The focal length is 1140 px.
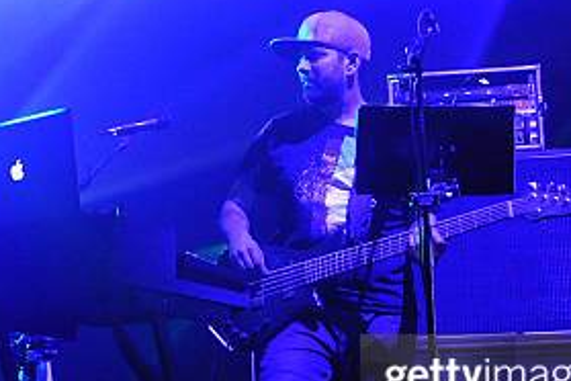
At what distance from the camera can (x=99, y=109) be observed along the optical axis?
6.25 meters

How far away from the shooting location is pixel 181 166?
6.05 metres

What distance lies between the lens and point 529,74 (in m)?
4.81

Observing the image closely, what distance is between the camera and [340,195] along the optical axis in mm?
4273

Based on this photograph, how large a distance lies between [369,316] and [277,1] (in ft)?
8.54

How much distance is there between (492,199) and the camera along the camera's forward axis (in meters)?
4.63

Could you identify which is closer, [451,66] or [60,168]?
[60,168]

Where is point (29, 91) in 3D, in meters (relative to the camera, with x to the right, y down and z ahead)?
(-1.42, -0.55, 6.32)

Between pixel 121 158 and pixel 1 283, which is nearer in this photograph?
pixel 1 283

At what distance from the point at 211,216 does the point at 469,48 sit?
1.62 metres

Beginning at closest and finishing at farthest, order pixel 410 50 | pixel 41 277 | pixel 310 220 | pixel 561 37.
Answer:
1. pixel 41 277
2. pixel 410 50
3. pixel 310 220
4. pixel 561 37

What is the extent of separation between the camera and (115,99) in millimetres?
6282

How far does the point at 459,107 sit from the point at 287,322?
3.25ft

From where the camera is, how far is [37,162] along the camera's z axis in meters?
3.13

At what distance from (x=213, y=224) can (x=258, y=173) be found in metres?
1.57

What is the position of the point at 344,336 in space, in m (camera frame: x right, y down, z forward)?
(0.21, 0.53, 4.10)

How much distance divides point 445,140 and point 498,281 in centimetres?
123

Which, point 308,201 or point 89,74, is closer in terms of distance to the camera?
point 308,201

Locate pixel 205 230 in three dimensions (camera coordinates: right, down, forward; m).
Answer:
(-0.42, 0.21, 5.97)

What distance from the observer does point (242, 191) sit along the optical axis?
4367 millimetres

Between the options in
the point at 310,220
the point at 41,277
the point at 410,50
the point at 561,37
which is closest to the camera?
the point at 41,277

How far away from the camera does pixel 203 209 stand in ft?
19.6

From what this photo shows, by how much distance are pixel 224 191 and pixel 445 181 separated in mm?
2501
